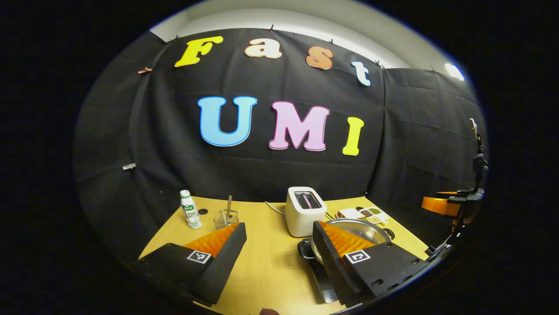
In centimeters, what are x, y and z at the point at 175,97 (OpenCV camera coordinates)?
(-62.9, -43.7, 59.8)

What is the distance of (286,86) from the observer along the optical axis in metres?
0.743

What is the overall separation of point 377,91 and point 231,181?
145.1 centimetres

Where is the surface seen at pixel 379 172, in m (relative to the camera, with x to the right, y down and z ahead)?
(0.888, 0.117, 1.004)

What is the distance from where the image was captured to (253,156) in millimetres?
799

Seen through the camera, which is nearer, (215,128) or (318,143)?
(215,128)

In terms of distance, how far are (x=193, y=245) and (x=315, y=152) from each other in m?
0.865

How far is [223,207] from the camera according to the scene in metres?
0.672

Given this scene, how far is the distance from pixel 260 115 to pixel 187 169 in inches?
22.38

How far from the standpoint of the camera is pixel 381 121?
950 mm

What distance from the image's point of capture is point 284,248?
0.427 m

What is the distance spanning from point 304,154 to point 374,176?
0.754 metres

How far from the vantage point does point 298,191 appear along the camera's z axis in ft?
1.970

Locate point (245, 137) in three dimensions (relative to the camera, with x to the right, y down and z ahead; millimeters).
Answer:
(-189, -148, 760)

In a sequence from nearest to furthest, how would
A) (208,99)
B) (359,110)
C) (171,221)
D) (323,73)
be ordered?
(171,221), (208,99), (323,73), (359,110)

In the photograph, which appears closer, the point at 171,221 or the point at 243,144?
the point at 171,221

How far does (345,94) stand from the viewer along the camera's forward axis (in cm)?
83.1

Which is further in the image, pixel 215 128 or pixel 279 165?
pixel 279 165

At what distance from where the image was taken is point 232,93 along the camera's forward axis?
688 millimetres

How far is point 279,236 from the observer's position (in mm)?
497

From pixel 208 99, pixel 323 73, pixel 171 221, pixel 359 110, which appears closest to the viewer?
pixel 171 221

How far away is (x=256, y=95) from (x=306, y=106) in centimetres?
31.2

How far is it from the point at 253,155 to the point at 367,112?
951mm
